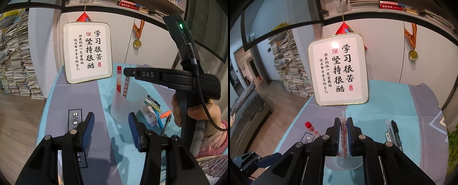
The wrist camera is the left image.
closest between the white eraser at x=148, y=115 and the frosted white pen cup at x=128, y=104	The frosted white pen cup.
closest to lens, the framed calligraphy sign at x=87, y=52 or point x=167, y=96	The framed calligraphy sign at x=87, y=52.
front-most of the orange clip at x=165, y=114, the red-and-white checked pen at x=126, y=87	The red-and-white checked pen.
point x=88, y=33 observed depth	29 cm.
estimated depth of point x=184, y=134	10 cm.
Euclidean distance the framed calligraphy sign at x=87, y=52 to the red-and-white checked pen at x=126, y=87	22 cm.
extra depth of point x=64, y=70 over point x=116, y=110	15 cm.
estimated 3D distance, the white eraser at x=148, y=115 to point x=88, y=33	36 cm.
